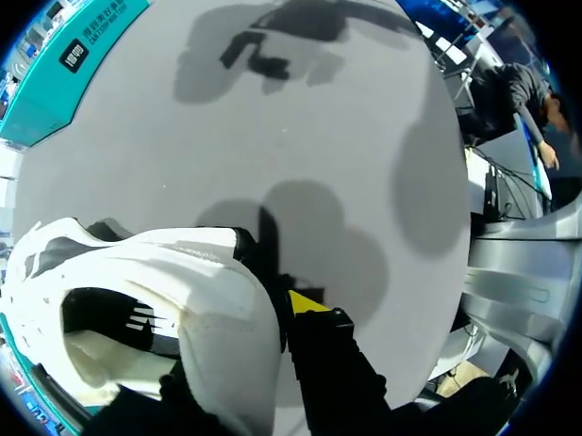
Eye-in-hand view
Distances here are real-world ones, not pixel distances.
How distant is pixel [388, 119] from pixel [328, 260]? Round it.
Around 6 in

Determine the distance from pixel [349, 182] to pixel [345, 212]. Round it.
Around 1 in

Pixel [328, 260] is how far from the camera? Round it.
Around 7 in

